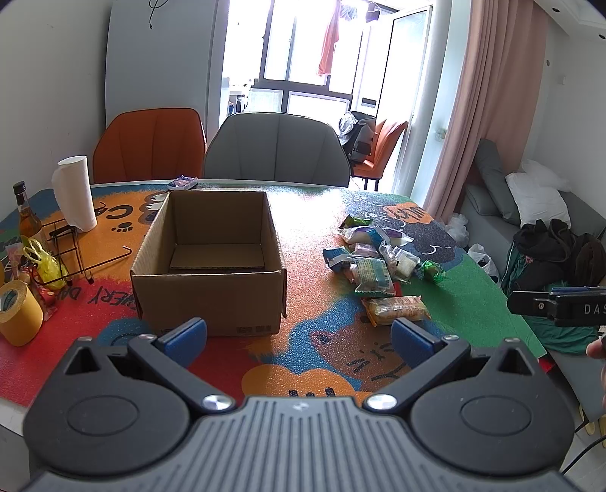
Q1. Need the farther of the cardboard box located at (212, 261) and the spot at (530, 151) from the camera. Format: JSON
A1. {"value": "spot at (530, 151)"}

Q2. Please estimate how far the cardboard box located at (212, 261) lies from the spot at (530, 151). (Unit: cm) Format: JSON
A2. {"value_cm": 263.0}

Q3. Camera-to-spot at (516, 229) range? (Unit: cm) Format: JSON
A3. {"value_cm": 160.3}

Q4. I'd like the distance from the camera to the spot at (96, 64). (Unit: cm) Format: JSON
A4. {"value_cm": 71.4}

